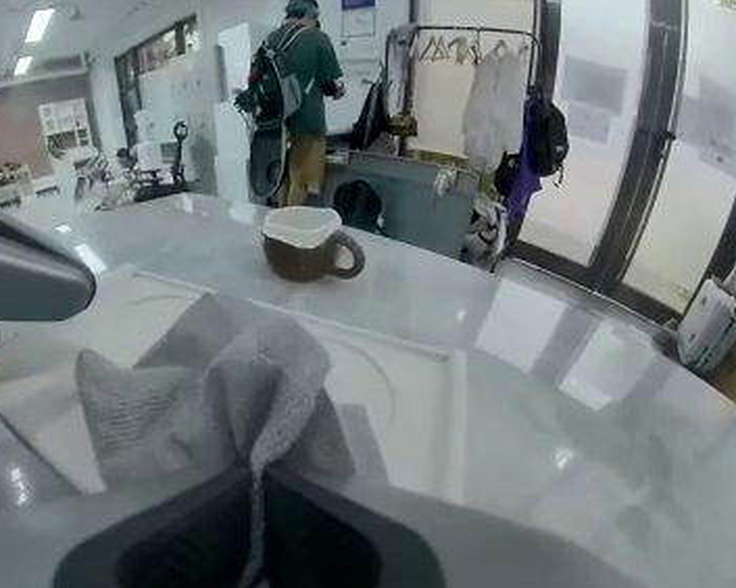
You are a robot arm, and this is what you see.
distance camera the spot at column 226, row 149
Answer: 103.0 inches
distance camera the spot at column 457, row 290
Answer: 16.1 inches
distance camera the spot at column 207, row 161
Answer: 111.1 inches
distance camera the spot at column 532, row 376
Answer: 11.7 inches
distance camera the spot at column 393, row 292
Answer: 15.0 inches
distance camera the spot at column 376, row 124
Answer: 88.5 inches
